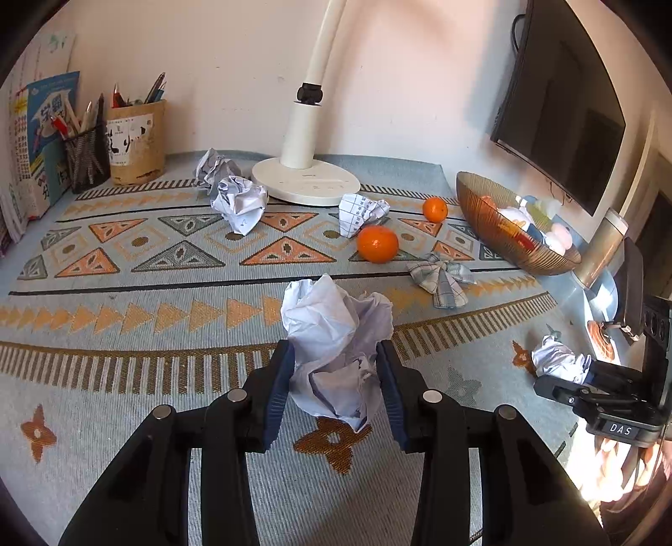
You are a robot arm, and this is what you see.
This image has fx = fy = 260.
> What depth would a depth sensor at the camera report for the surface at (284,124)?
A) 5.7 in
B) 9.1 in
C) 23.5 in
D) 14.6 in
D
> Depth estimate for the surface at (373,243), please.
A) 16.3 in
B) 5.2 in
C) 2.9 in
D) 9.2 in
D
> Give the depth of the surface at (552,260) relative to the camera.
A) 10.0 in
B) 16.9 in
A
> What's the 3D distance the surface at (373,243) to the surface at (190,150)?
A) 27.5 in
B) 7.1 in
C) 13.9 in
C
